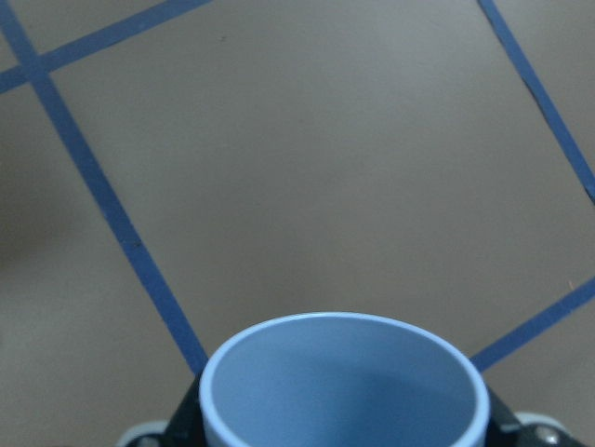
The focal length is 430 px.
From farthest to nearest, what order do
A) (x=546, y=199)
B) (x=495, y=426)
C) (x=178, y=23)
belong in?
(x=546, y=199) → (x=178, y=23) → (x=495, y=426)

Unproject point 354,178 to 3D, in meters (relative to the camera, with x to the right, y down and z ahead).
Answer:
(0.030, -0.025, 0.230)

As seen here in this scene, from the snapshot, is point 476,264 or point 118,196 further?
point 476,264

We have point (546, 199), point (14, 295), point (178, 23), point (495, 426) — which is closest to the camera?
point (495, 426)

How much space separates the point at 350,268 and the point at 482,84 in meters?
0.130

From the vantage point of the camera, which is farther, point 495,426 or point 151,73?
point 151,73

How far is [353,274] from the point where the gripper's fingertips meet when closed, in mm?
74

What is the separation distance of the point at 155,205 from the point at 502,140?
7.57 inches

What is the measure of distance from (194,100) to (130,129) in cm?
3.5

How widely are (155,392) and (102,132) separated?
0.423ft

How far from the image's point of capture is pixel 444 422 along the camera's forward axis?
11.0cm

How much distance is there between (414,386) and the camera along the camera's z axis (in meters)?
0.137

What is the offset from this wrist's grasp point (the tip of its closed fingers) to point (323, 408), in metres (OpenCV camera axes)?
(-0.004, 0.007, -0.007)

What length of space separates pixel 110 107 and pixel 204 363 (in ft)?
0.443

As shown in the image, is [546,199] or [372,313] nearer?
[372,313]

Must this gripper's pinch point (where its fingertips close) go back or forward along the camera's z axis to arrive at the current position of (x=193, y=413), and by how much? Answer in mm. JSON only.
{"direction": "back", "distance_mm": 46}

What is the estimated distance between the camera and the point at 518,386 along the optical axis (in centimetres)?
23.2

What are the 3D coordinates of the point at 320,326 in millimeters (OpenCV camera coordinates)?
(8, 37, 157)

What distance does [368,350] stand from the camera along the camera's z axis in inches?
5.98

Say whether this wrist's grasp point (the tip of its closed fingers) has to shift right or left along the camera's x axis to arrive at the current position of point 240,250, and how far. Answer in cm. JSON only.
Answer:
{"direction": "left", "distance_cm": 4.2}

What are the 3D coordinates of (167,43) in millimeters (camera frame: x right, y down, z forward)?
(-67, -94, 222)

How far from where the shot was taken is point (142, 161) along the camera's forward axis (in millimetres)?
215

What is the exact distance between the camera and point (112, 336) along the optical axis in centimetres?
20.5

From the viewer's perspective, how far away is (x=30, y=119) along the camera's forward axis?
0.686 ft

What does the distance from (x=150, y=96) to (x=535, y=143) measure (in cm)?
21.3

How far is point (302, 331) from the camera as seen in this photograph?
15.6 centimetres

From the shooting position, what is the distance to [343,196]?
0.747 feet
